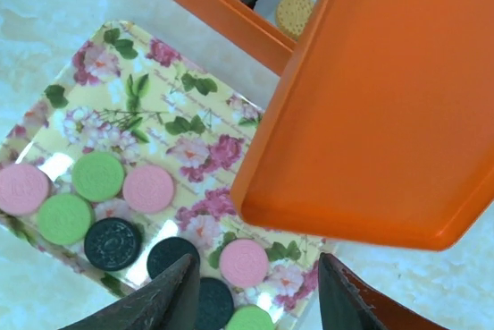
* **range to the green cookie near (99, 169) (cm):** 34
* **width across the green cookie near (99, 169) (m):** 0.04
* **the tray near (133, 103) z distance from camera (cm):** 36
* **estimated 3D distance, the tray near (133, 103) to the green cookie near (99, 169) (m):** 0.07
